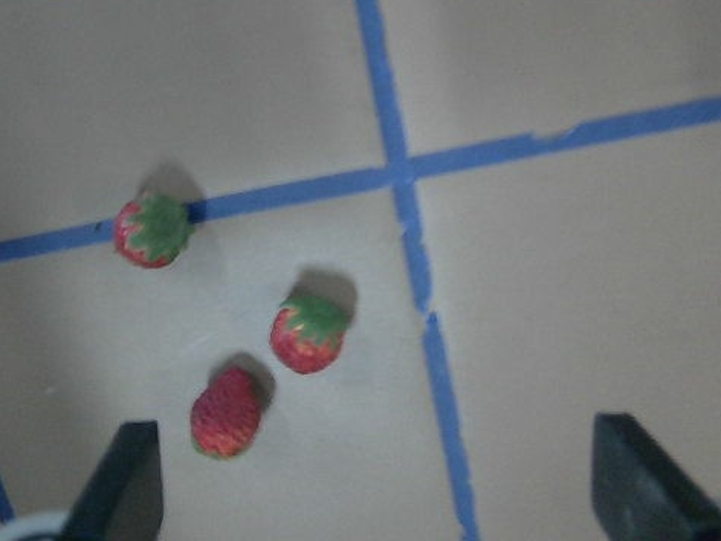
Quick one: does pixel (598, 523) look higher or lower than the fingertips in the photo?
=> lower
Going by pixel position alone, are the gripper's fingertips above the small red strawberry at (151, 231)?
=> no
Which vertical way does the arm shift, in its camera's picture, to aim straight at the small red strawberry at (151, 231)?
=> up
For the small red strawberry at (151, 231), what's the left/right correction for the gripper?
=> left by 0.080 metres
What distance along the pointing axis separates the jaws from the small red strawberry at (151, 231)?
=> 0.128 metres
